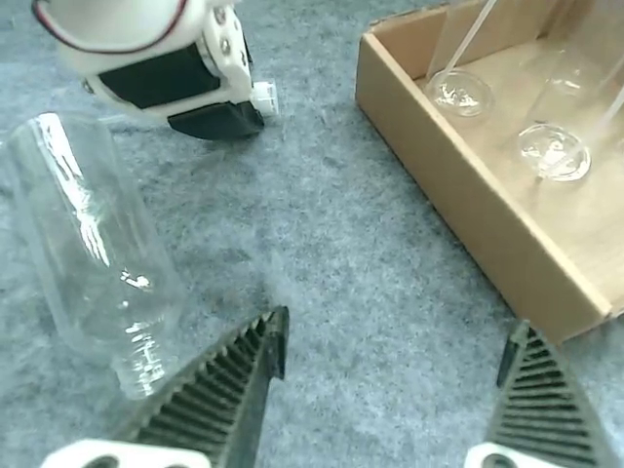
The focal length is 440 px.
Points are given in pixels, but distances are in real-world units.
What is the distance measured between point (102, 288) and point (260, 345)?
0.100 metres

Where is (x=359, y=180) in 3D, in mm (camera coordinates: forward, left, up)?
(211, -17, 26)

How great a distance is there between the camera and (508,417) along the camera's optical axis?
0.087 m

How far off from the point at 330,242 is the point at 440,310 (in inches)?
2.15

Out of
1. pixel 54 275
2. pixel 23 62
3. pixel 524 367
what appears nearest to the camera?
pixel 524 367

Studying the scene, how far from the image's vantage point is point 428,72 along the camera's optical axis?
23.8 cm

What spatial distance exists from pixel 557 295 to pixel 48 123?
0.202 meters

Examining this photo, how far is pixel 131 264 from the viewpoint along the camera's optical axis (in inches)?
7.17

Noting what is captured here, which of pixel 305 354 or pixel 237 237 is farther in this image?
pixel 237 237

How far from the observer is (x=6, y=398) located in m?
0.155

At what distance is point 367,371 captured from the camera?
16.8 centimetres

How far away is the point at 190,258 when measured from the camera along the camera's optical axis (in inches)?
7.31

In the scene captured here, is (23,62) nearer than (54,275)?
No

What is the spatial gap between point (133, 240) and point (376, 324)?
0.108 meters

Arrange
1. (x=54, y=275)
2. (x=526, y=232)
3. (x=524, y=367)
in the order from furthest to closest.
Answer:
(x=54, y=275)
(x=526, y=232)
(x=524, y=367)

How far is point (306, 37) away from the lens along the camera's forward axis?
0.258 meters

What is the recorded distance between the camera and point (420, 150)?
7.68 inches

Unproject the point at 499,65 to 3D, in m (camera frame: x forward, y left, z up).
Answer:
(0.253, -0.101, 0.097)

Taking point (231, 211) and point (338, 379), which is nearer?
point (338, 379)

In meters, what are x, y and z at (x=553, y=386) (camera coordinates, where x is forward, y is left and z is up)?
(0.092, -0.048, -0.032)

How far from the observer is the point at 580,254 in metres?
0.198

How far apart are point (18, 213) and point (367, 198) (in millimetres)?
153

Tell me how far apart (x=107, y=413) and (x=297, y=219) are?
104 mm
